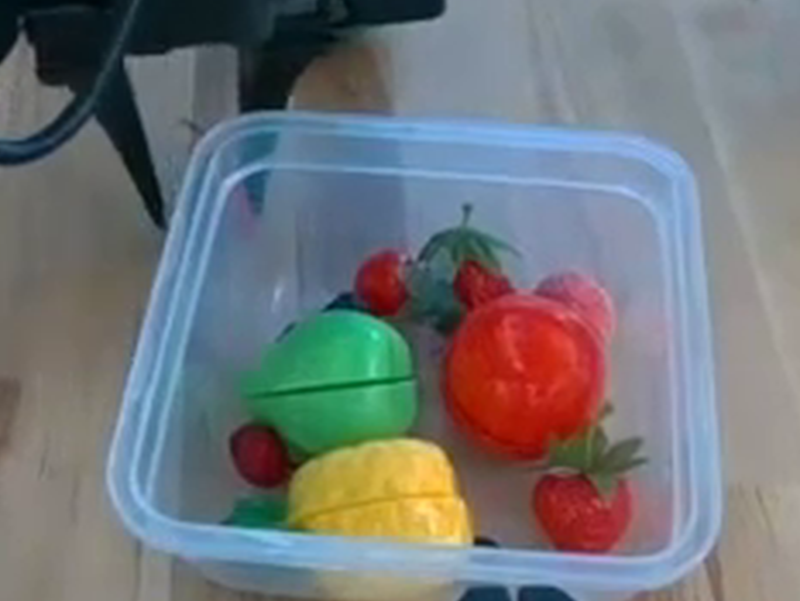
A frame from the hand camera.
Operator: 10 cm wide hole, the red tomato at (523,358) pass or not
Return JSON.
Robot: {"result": true}
